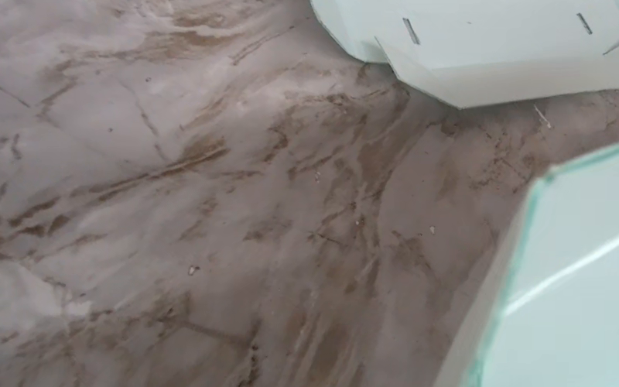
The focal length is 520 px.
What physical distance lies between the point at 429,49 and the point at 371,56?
4.4cm

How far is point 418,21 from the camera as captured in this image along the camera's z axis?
1.022 ft

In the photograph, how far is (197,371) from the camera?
212mm

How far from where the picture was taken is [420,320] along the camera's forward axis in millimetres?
227

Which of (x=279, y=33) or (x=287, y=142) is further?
(x=279, y=33)

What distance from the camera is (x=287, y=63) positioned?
0.283m

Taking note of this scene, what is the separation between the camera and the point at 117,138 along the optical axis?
0.251 meters

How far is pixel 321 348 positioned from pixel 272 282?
3.2cm

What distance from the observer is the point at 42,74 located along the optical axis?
26.2cm

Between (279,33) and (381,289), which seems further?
(279,33)

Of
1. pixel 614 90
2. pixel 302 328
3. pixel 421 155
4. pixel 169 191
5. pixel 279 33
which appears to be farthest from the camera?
pixel 614 90

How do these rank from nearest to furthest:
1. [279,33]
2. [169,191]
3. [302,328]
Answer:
[302,328] < [169,191] < [279,33]

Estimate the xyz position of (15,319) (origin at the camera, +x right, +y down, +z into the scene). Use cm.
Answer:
(-9.2, 3.8, 21.6)

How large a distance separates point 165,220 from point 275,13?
123 millimetres

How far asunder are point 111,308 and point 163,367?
0.091 ft

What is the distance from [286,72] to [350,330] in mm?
127

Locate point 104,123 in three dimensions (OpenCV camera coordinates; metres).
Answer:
(-0.080, -0.028, 0.254)

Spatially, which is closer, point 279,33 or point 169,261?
point 169,261

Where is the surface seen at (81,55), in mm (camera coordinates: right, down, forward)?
(-93, -58, 269)

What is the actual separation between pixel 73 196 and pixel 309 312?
0.323 ft

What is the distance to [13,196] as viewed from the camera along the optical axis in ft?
0.773

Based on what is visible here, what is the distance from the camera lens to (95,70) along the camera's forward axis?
0.265 meters

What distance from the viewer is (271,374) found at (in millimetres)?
213
